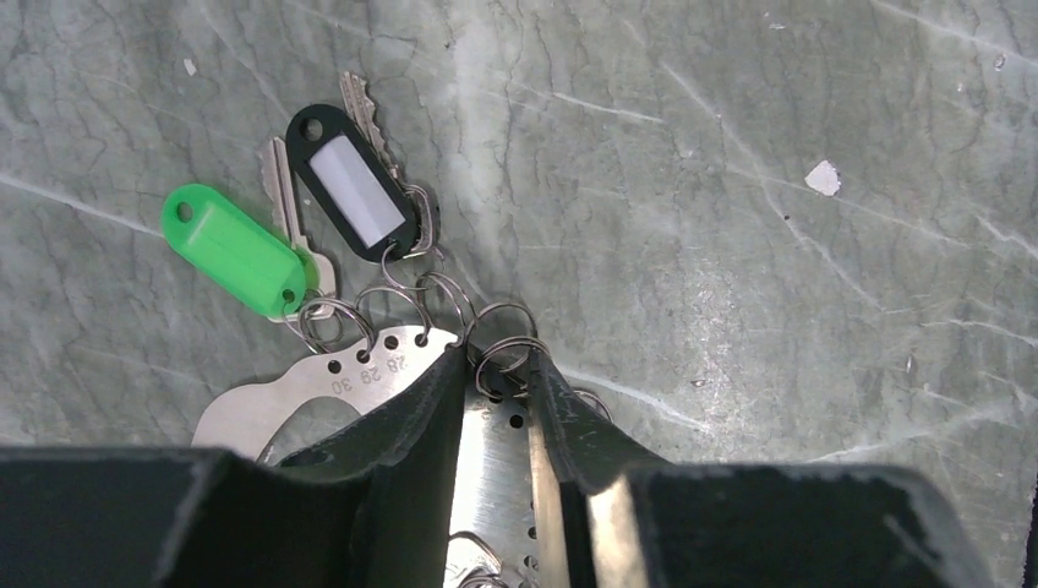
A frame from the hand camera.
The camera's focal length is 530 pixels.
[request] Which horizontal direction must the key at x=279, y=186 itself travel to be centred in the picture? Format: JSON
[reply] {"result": "right"}
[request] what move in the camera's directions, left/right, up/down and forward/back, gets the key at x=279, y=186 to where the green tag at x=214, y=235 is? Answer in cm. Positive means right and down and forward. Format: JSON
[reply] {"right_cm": -1.8, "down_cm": 1.4, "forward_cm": -0.1}
